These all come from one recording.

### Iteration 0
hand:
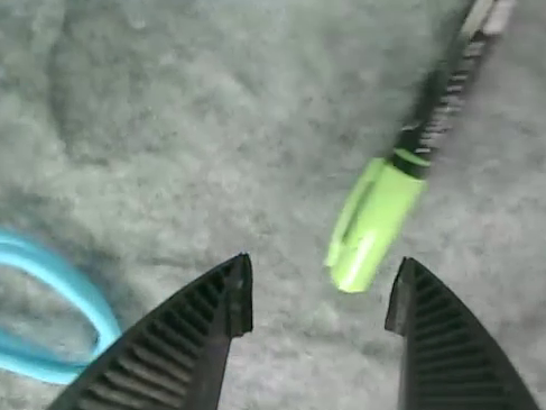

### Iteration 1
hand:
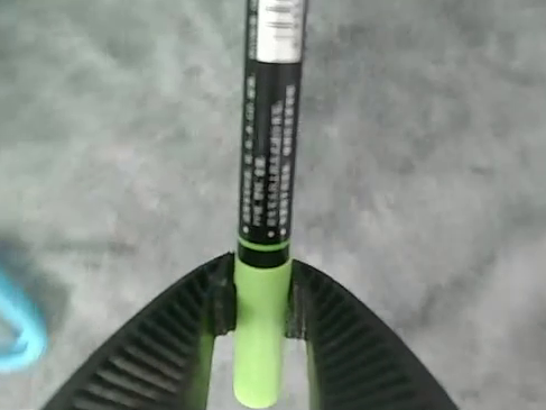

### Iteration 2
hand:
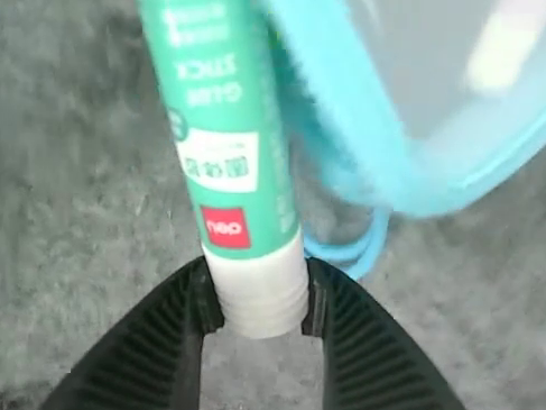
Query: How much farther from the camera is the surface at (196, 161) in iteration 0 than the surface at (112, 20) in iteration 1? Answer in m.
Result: 0.032

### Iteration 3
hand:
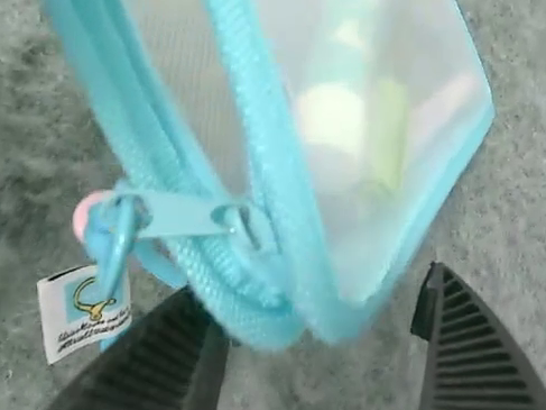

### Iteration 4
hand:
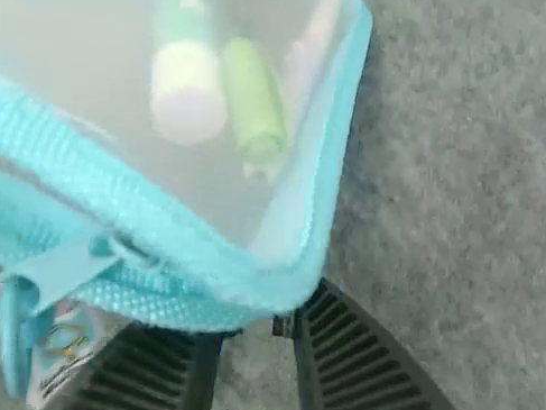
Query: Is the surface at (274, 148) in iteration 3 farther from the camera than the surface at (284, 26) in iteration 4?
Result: No

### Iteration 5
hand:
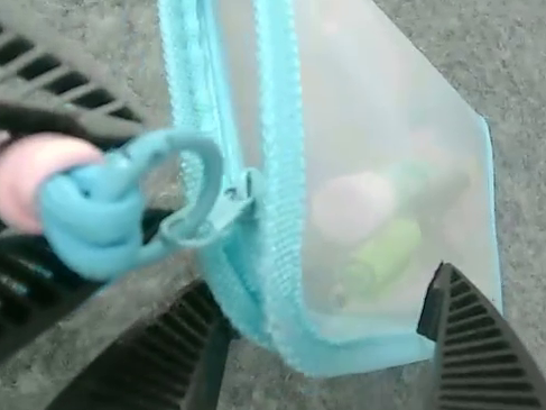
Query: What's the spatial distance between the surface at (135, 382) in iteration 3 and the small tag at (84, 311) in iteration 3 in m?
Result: 0.113
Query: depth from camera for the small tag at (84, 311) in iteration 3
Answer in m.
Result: 0.194
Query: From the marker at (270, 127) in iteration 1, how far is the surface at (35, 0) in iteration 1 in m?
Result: 0.066
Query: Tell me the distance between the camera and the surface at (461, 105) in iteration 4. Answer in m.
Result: 0.265
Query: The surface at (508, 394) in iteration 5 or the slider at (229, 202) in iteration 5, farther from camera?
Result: slider at (229, 202) in iteration 5
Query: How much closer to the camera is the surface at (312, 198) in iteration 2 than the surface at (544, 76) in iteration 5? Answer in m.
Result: 0.140
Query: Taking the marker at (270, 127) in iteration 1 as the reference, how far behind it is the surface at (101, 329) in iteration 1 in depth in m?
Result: 0.074
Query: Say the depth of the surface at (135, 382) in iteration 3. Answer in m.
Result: 0.091
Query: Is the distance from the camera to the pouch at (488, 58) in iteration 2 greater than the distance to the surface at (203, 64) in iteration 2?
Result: Yes
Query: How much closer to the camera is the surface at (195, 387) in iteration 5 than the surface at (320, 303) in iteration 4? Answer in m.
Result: 0.021
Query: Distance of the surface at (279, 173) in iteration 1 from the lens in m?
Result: 0.105
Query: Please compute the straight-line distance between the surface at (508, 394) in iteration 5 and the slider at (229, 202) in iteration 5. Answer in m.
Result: 0.069
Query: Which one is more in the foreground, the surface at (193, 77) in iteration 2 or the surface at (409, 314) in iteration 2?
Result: surface at (193, 77) in iteration 2
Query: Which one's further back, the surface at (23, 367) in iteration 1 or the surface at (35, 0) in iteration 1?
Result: surface at (23, 367) in iteration 1
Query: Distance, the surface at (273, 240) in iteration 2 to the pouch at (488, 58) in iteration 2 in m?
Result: 0.106
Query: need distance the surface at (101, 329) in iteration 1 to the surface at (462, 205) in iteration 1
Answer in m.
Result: 0.123
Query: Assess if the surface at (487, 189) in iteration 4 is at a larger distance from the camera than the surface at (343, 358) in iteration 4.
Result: Yes
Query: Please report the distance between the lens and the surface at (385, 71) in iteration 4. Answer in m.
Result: 0.261
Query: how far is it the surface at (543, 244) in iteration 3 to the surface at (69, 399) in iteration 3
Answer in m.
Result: 0.242
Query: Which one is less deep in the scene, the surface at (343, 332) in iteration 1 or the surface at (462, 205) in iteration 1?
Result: surface at (343, 332) in iteration 1
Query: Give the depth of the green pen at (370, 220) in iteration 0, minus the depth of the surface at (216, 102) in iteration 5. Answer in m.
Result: 0.022
